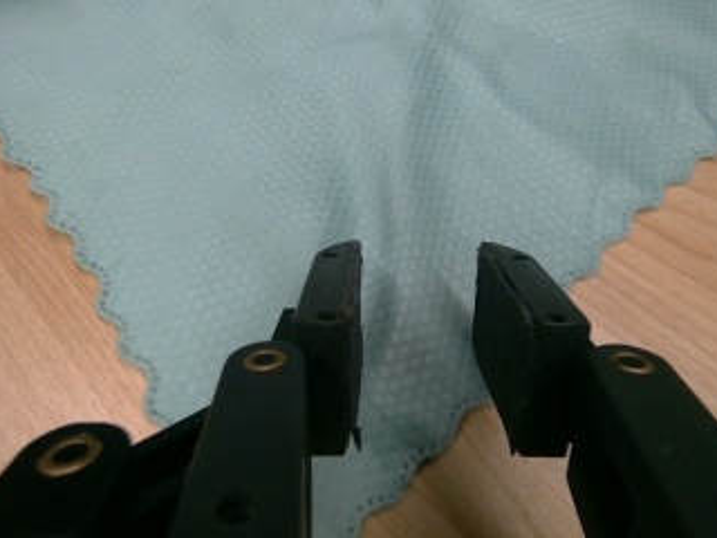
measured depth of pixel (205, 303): 116 mm.
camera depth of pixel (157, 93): 147 mm.
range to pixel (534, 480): 96 mm.
